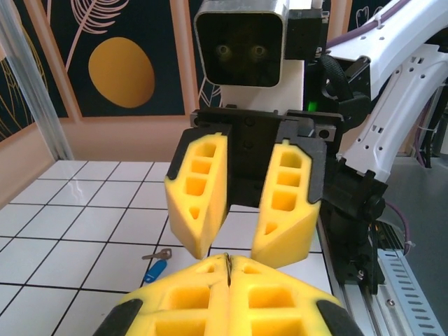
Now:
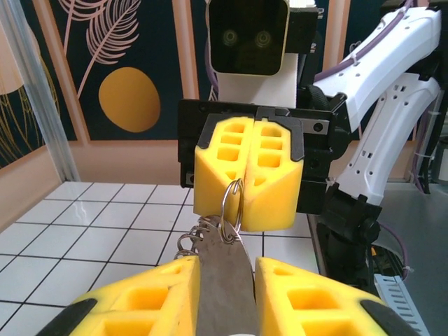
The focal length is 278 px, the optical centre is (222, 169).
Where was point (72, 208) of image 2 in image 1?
[67, 187]
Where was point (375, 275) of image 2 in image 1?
[378, 250]
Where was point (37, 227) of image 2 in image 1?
[32, 207]
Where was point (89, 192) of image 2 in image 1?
[84, 171]
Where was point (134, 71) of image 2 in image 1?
[125, 41]
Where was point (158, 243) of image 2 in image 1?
[158, 222]
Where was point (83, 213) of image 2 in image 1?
[79, 192]
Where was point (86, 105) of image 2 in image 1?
[75, 79]
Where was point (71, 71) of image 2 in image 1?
[57, 41]
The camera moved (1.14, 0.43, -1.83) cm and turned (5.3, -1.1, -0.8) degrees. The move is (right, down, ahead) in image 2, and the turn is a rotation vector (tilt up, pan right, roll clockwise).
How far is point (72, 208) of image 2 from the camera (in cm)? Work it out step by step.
In image 1: (67, 187)
Lens distortion: small
Corrected for the turn = (67, 187) rotated by (-5.3, 1.1, 0.8) degrees = (72, 211)
Disparity in y = 211 - 208 = 3 px, too small to triangulate
Depth ~ 71.0 cm
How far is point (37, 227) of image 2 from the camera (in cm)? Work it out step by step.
In image 1: (32, 207)
Lens distortion: small
Corrected for the turn = (32, 207) rotated by (-5.3, 1.1, 0.8) degrees = (36, 230)
Disparity in y = 230 - 227 = 3 px, too small to triangulate
Depth ~ 64.5 cm
